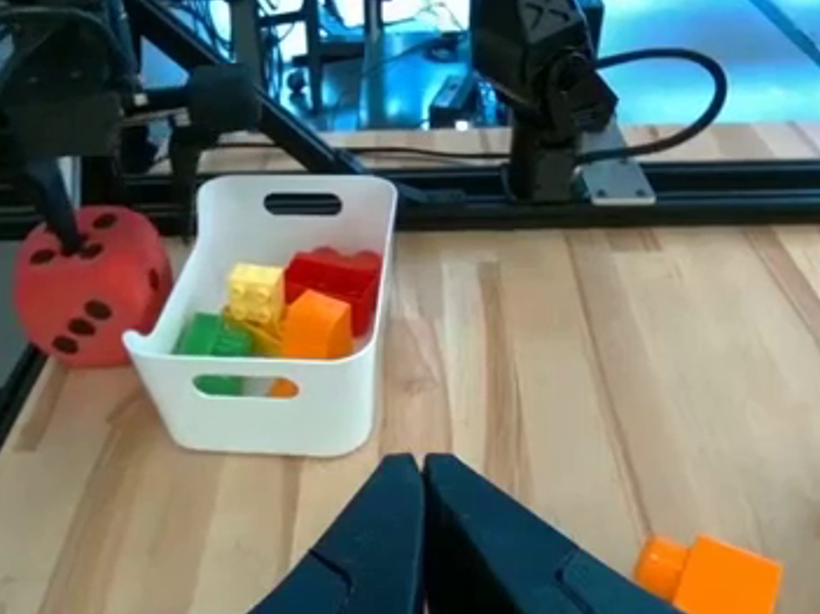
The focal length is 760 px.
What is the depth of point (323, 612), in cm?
6.3
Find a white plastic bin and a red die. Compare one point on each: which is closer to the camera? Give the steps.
White plastic bin: at (321, 421), depth ≈ 41.8 cm
Red die: at (92, 292), depth ≈ 47.5 cm
Compare the depths: 41.8 < 47.5
Answer: white plastic bin
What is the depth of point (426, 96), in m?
2.608
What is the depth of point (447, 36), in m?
2.720
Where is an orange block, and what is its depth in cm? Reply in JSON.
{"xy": [716, 580], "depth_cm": 33.5}
